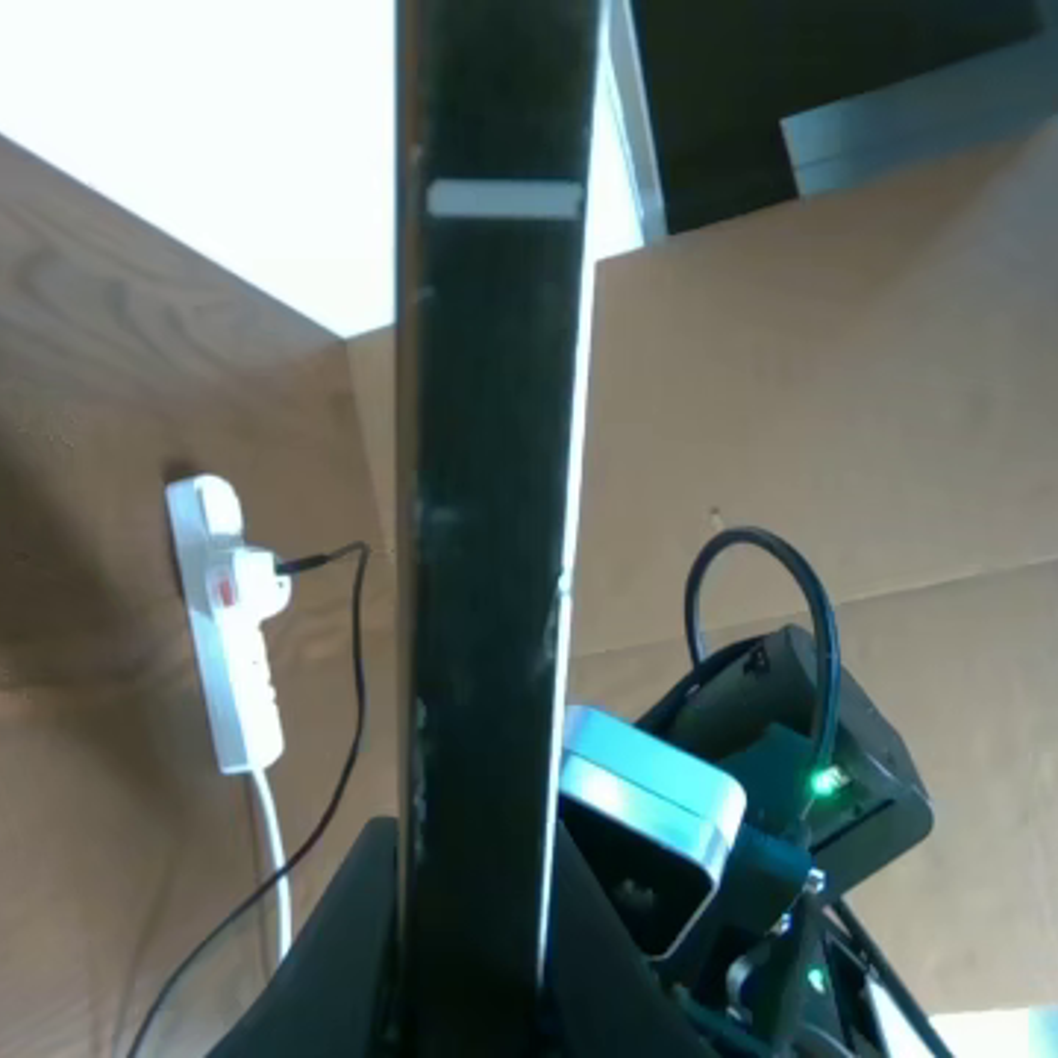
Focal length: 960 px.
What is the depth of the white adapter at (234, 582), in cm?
67.6
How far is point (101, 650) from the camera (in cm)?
55.7
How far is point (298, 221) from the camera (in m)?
0.812
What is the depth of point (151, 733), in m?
0.587
